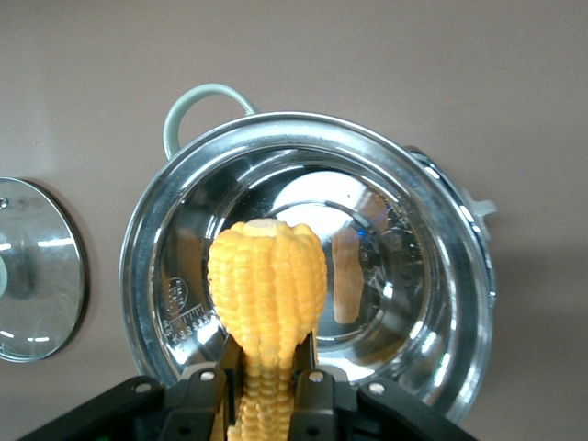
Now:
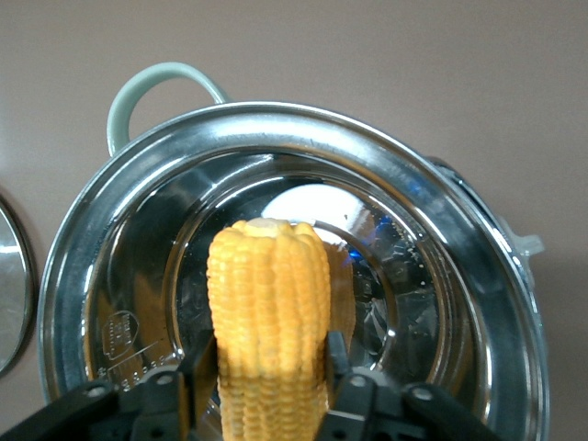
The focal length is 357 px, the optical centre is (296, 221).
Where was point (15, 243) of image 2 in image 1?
[68, 235]
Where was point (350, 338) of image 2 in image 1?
[360, 296]
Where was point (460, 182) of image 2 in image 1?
[428, 163]
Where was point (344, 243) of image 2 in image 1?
[351, 219]
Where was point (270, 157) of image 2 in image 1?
[291, 151]
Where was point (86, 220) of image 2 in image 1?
[152, 206]
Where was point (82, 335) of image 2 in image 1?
[149, 295]
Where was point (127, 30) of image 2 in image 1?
[155, 48]
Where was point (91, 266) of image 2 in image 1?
[155, 241]
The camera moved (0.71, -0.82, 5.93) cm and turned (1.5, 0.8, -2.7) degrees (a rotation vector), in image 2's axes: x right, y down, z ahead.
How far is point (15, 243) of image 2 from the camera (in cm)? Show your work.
In image 1: (68, 235)
Lens distortion: small
Corrected for the turn = (68, 235) rotated by (-1.5, -0.8, 2.7) degrees = (60, 234)
Disparity in x = 60 - 15 = 45 px
Pixels from centre = 60 - 296 = -236 px
Depth = (focal length * move right - pixels from centre * move ahead) / disparity = (357 * 0.71 - (-236) * 5.93) / 45 = (253.47 - (-1399.48)) / 45 = 1652.95 / 45 = 36.7 cm
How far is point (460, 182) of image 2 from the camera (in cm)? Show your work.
In image 1: (428, 163)
Lens distortion: small
Corrected for the turn = (428, 163) rotated by (-1.5, -0.8, 2.7) degrees = (424, 179)
Disparity in x = 424 - 460 = -36 px
Pixels from centre = 424 - 296 = 128 px
Depth = (focal length * move right - pixels from centre * move ahead) / disparity = (357 * 0.71 - 128 * 5.93) / (-36) = (253.47 - 759.04) / (-36) = -505.57 / (-36) = 14.0 cm
